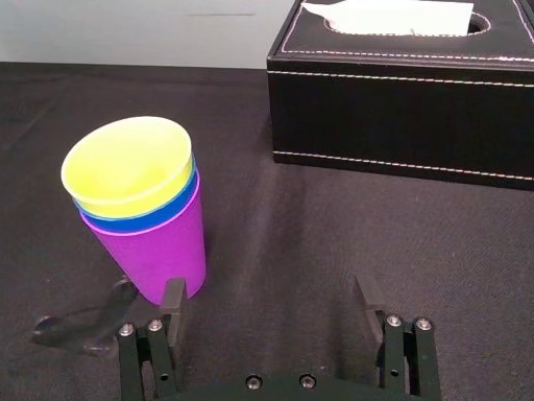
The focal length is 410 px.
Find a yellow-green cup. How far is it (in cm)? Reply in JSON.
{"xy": [129, 166], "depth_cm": 23.2}
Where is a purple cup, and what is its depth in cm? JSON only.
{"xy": [164, 252], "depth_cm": 20.9}
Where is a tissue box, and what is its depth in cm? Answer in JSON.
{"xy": [472, 108], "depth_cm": 25.9}
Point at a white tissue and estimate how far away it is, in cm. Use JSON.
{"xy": [368, 14], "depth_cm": 29.9}
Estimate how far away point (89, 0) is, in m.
0.760
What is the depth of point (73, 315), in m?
0.253
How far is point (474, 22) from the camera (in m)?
0.292
